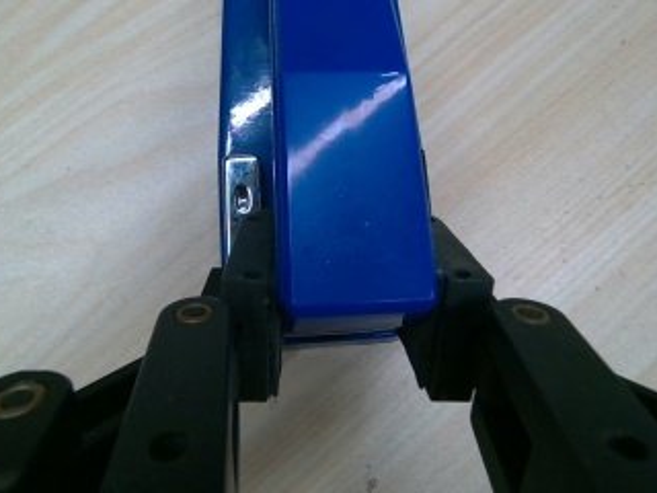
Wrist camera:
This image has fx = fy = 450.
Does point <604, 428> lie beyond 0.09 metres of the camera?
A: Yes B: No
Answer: B
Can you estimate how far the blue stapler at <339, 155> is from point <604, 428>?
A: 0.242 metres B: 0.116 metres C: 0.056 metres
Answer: C
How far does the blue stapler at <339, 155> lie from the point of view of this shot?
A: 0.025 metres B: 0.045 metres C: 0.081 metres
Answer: C
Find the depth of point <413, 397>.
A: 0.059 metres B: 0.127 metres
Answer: B
